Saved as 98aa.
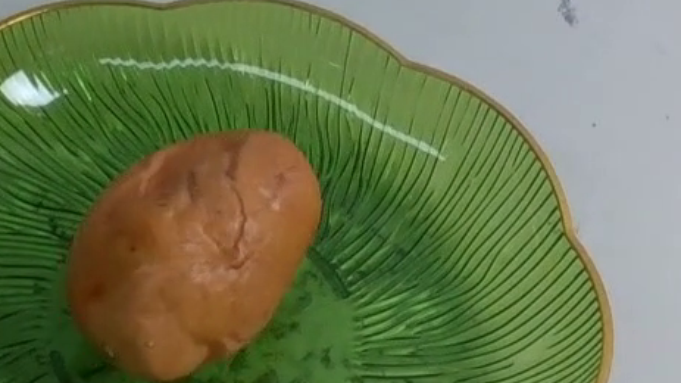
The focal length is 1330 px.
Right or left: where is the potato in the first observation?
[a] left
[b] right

[a] left

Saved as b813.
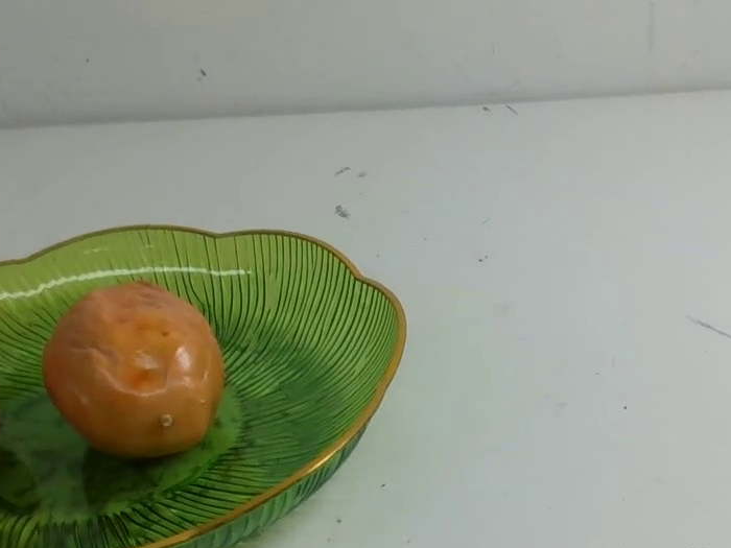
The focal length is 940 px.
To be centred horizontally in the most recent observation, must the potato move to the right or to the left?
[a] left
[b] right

[b] right

